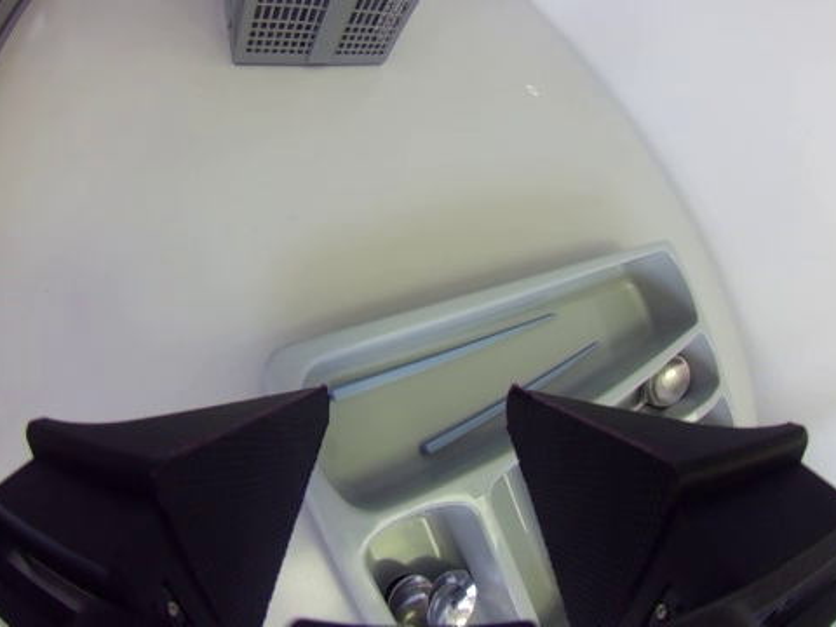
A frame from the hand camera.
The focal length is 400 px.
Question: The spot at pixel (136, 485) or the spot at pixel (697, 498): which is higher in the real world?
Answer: the spot at pixel (697, 498)

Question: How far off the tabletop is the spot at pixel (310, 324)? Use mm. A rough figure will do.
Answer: 0 mm

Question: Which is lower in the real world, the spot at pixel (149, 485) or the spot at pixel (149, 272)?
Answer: the spot at pixel (149, 272)

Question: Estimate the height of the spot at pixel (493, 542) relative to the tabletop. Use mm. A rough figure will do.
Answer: 40 mm

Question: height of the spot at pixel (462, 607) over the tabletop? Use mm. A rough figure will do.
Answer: 17 mm

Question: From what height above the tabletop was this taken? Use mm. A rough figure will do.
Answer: 204 mm

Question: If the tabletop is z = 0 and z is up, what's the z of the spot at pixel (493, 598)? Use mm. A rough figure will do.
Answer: 25 mm

